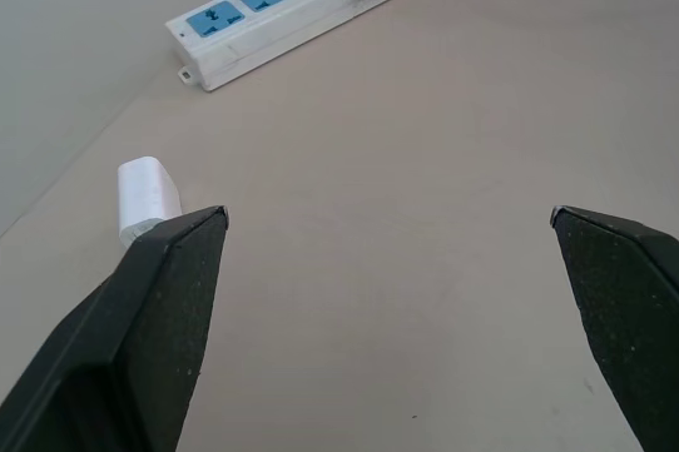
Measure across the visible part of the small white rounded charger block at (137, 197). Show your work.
True span ≈ 3.3 cm
Edge pixels: (118, 209), (171, 178)
Apparent span = √((171 - 118)² + (209 - 178)²) = 61 px
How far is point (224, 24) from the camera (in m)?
0.332
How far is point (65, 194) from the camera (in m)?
0.295
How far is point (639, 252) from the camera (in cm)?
7.3
